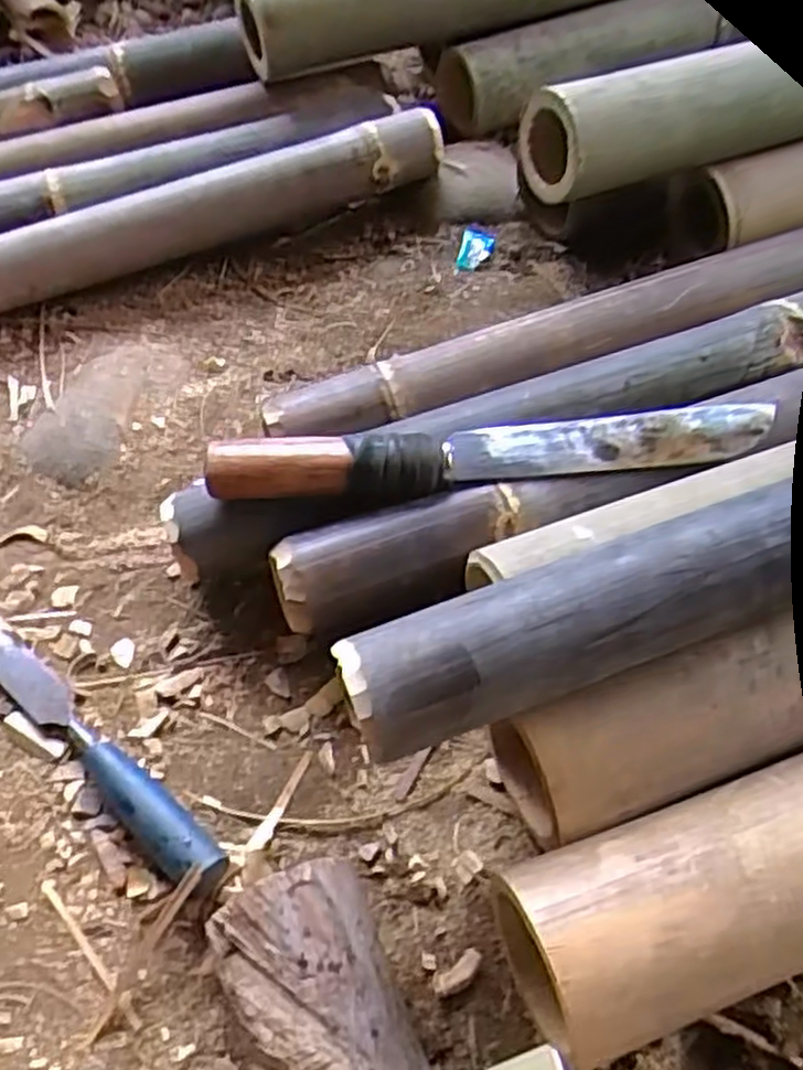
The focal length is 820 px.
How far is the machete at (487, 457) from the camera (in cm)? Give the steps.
Opposite edges: (203, 479), (767, 435)
Actual span ≈ 34.0 cm
Apparent span = √((767 − 203)² + (479 − 435)²) = 566 px
Depth = focal length × actual span ÷ apparent span = 820 × 34.0 ÷ 566 = 49.3 cm
